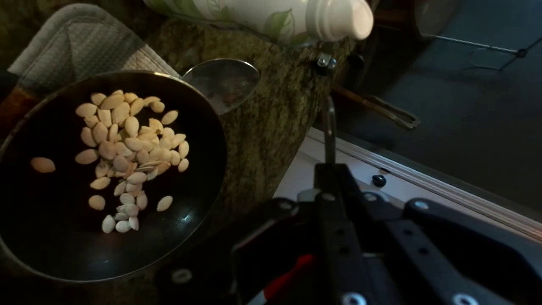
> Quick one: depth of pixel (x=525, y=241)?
100 millimeters
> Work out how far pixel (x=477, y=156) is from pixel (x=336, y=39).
2002 millimeters
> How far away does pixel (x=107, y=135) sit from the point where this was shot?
279 millimeters
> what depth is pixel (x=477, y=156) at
1818 millimeters
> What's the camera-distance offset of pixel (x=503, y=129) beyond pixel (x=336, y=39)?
1656 millimeters
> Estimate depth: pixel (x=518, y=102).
1868 millimeters
